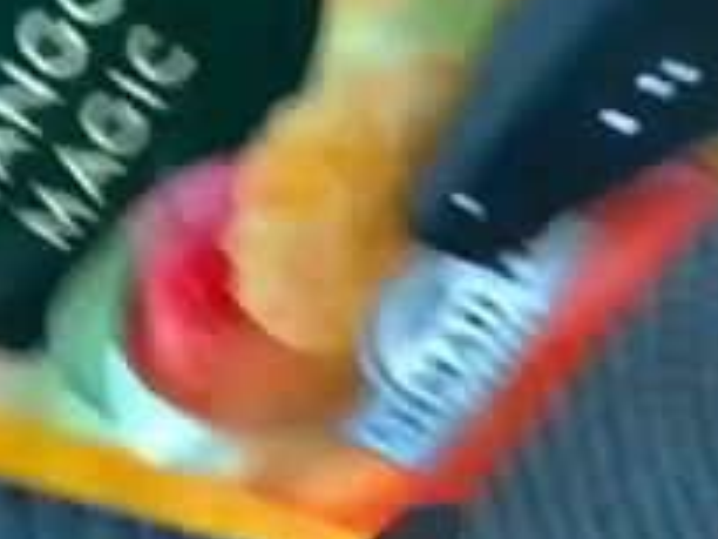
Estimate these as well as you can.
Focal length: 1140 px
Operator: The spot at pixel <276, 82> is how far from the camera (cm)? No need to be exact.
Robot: 9 centimetres
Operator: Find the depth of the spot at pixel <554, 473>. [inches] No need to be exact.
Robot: 6 inches
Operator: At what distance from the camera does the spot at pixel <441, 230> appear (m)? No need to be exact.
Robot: 0.10 metres
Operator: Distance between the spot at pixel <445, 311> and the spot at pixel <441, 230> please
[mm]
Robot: 10 millimetres
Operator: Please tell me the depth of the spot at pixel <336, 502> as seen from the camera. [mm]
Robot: 116 millimetres
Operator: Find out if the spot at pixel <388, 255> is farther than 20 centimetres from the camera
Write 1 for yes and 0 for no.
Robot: 0
